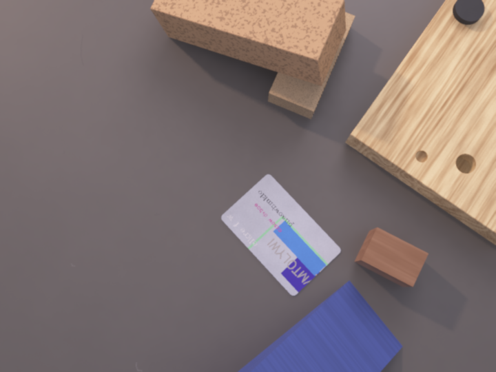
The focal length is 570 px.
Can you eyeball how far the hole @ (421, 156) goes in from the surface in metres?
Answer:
0.004
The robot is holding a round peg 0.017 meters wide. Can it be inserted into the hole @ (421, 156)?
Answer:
nope
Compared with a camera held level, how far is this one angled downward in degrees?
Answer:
80
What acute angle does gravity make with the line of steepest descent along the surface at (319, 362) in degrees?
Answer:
62
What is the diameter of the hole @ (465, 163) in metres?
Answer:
0.016
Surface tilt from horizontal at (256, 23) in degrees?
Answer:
12
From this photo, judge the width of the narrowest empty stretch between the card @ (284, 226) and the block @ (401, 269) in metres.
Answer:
0.013
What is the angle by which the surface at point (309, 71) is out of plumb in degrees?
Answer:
0
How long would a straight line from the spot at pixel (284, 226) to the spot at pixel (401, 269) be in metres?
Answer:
0.096
